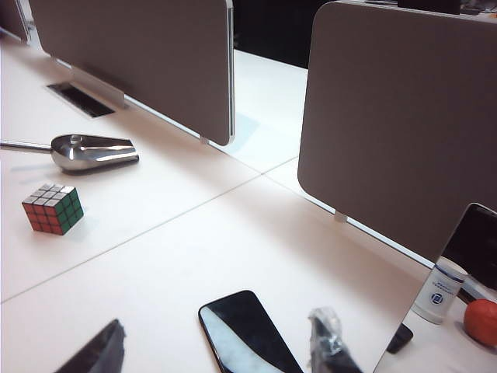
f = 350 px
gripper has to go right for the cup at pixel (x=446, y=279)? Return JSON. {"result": true}
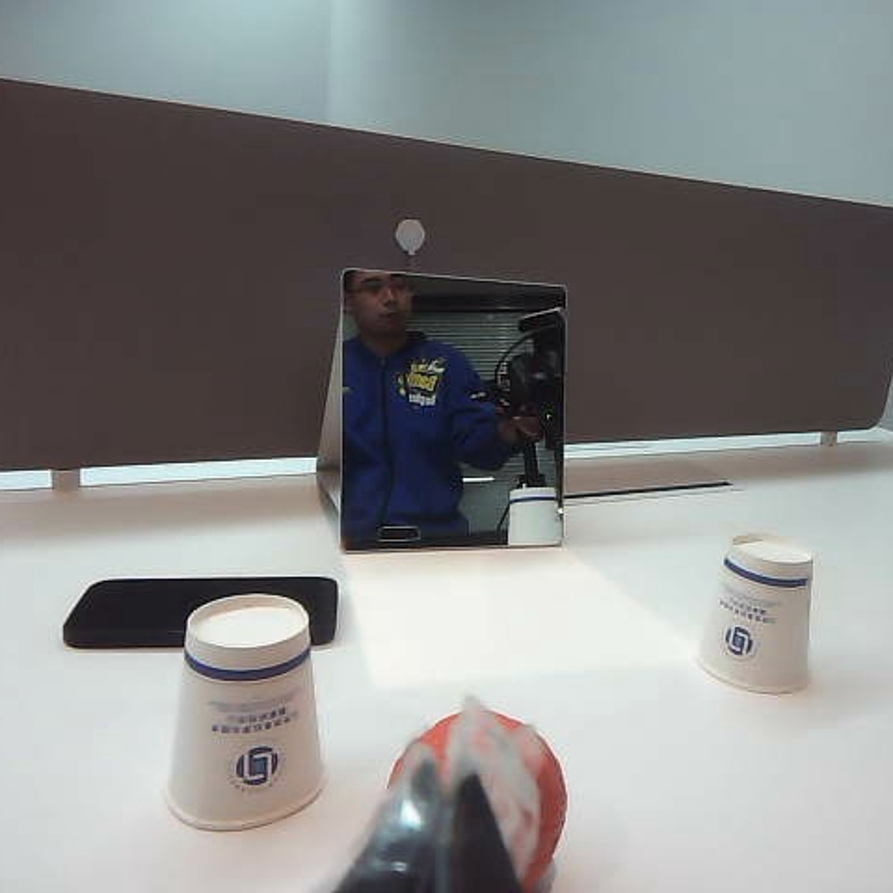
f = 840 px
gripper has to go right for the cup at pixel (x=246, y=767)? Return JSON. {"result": false}
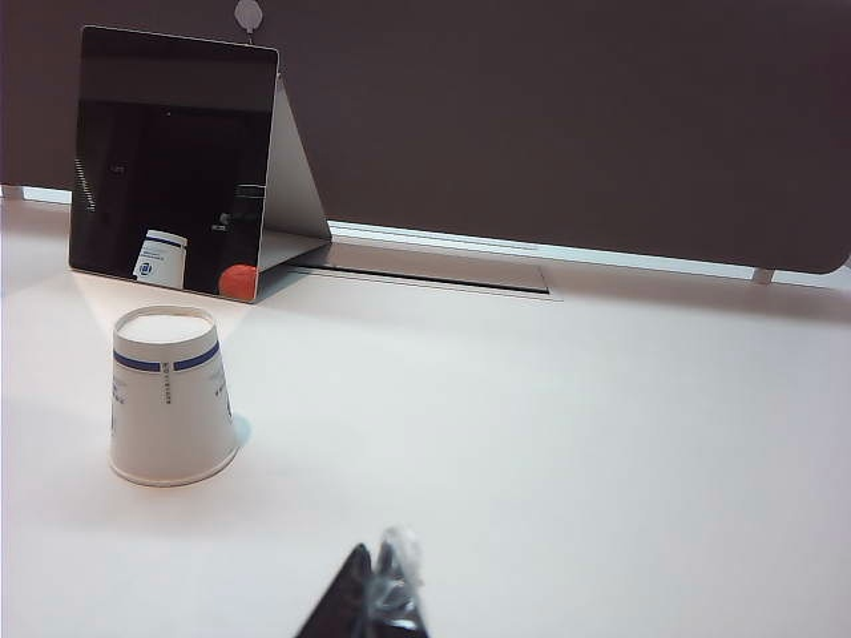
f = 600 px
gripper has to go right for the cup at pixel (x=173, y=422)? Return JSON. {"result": false}
